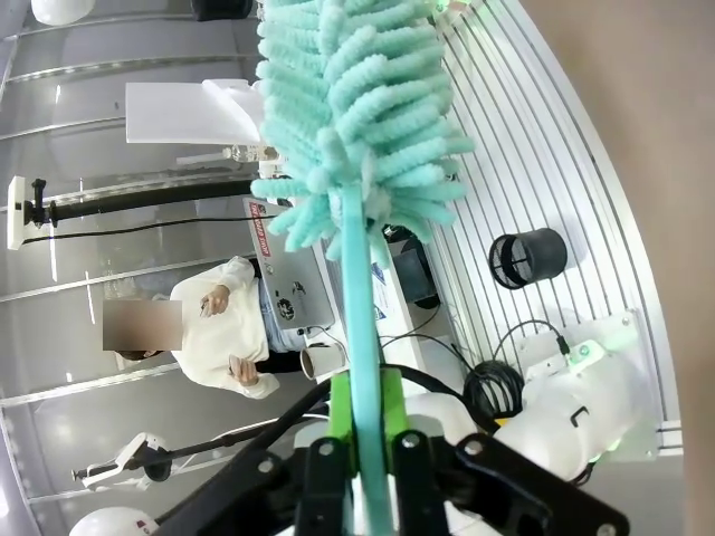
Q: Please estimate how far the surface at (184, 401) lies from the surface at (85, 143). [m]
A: 1.989
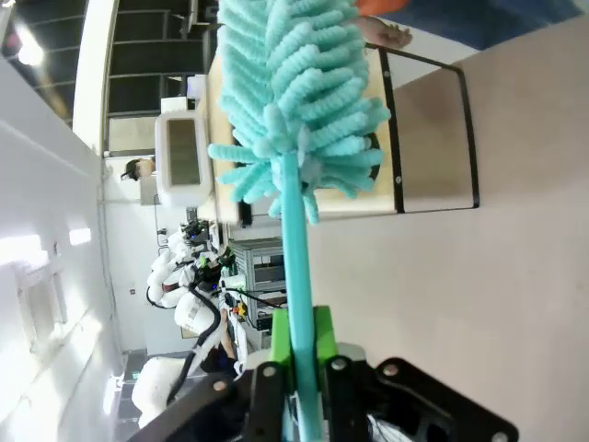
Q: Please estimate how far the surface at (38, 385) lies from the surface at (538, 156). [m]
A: 3.161
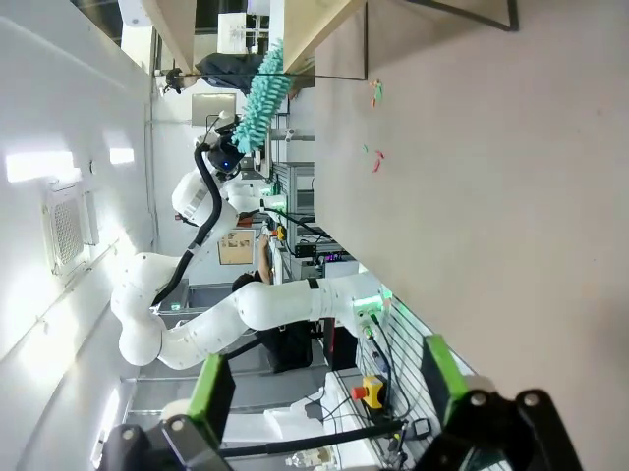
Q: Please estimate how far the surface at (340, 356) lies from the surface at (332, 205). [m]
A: 1.675
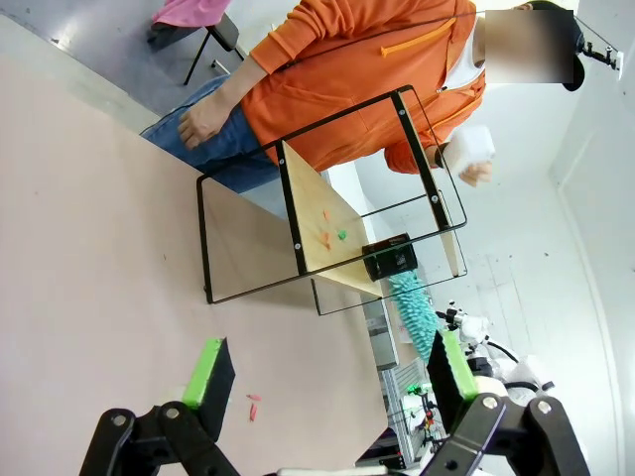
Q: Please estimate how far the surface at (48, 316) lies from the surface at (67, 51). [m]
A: 1.368
